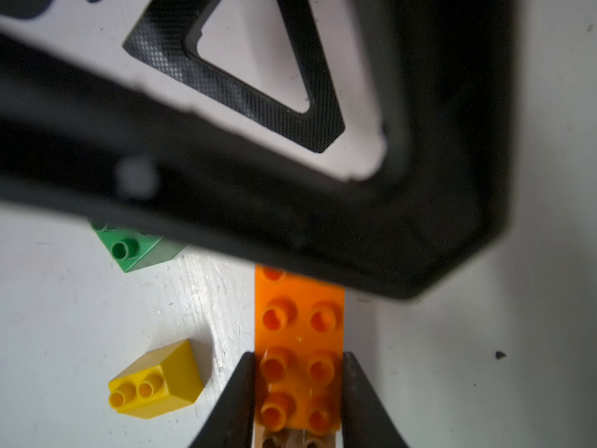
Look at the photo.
1. Would you say the spot at pixel <327, 411> or the spot at pixel <77, 18> is farther from the camera?
spot at pixel <77, 18>
2. Tell me how far into the scene the spot at pixel <556, 342> sits, measured from the camera. (Unit: mm) Digits only.
145
3. depth of the spot at pixel <532, 178>
(Unit: mm) Digits only.
144
4. Depth estimate for the spot at pixel <556, 141>, please. (Unit: mm) Digits only.
143
5. please estimate depth for the spot at pixel <587, 423>
(Unit: mm) Digits only.
145
6. How far back from the lens is the spot at pixel <247, 301> (mm)? Digits only.
155
7. How far would I have to move to get from the spot at pixel <587, 423> to the spot at pixel <327, 411> in a straight line (mm)? Digits only.
172
